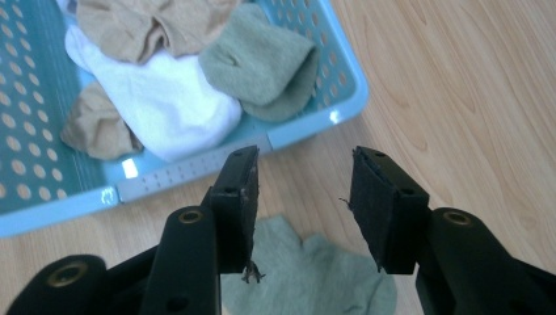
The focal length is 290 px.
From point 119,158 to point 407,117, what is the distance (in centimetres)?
24.3

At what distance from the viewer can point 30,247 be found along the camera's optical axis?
202 millimetres

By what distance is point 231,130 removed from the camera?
0.211 metres

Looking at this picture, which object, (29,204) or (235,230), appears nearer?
(235,230)

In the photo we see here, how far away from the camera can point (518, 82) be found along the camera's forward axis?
0.274m

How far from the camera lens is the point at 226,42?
22.1 centimetres

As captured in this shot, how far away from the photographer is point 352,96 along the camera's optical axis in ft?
0.523

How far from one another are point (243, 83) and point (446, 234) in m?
0.169

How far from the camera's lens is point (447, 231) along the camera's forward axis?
0.215ft

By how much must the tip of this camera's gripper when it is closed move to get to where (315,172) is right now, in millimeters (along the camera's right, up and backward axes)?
(23, -4, -122)

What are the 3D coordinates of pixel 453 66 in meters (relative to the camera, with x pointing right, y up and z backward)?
(0.168, 0.088, -0.270)

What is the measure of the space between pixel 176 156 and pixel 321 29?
0.426 ft

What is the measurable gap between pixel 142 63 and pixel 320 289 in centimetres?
21.7

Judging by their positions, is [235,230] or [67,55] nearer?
[235,230]

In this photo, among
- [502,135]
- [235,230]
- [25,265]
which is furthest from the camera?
[502,135]

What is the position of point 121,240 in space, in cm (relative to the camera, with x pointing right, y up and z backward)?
(-11.4, -6.1, -20.8)

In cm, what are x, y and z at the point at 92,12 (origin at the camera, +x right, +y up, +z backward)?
(-14.4, 11.4, -22.1)

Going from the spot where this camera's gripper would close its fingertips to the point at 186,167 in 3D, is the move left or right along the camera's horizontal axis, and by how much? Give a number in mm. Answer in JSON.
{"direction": "left", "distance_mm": 54}

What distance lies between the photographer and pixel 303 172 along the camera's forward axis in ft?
0.764

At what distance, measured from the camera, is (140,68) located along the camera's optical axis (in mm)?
219

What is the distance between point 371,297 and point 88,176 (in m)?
0.229

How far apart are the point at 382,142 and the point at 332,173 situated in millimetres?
54

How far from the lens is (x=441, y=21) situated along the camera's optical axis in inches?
10.99

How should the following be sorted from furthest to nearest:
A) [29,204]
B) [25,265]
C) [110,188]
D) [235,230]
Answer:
[25,265], [29,204], [110,188], [235,230]

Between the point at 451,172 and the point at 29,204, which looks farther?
the point at 451,172

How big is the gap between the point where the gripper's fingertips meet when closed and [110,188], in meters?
0.093

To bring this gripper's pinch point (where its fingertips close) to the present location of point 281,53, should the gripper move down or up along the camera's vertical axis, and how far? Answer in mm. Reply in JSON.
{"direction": "up", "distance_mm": 79}
